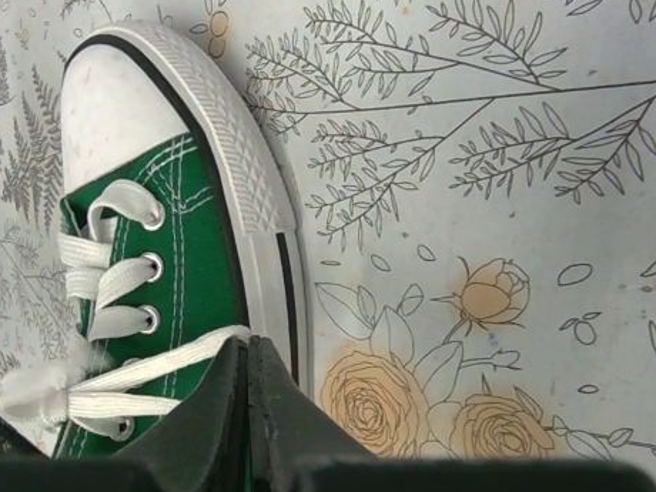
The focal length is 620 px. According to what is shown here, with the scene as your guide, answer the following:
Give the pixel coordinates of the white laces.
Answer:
(130, 277)

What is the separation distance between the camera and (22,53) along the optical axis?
1.074 ft

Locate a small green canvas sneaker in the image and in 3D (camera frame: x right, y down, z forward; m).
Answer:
(198, 254), at (-0.041, 0.003, 0.191)

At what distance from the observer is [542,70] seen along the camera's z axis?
0.508ft

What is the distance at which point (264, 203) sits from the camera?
0.20m

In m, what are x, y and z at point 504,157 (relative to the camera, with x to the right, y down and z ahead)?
(0.043, -0.022, 0.162)

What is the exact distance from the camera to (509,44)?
0.522 ft

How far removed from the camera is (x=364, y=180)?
18.9cm

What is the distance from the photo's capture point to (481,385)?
6.65 inches

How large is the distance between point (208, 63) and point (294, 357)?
0.10m

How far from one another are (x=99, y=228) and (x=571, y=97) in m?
0.15

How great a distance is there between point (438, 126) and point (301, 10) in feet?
0.21

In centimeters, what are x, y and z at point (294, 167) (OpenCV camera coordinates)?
(-1.2, -2.6, 20.6)

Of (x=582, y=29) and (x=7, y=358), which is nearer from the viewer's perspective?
(x=582, y=29)

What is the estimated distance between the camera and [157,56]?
199 millimetres

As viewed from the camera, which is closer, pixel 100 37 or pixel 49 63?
pixel 100 37

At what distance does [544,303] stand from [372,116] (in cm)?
7.1

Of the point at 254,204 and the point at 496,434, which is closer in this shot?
the point at 496,434

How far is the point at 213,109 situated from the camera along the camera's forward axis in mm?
196
